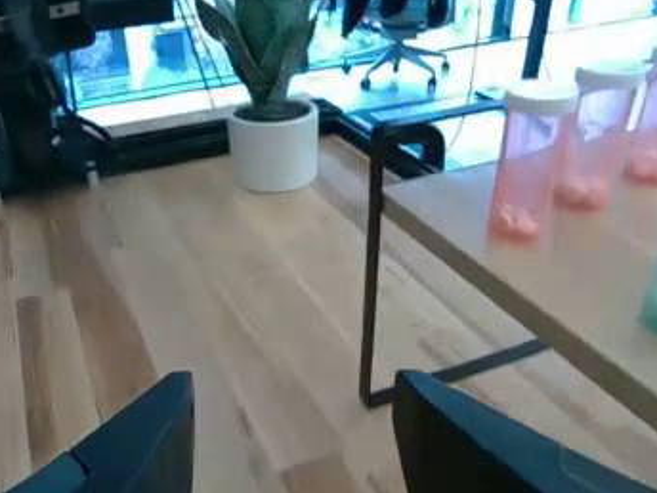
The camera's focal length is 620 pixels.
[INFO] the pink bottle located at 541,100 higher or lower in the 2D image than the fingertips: Higher
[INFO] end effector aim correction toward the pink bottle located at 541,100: Right by 99 millimeters; up by 42 millimeters
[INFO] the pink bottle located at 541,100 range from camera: 228 millimeters
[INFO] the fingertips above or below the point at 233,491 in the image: Above
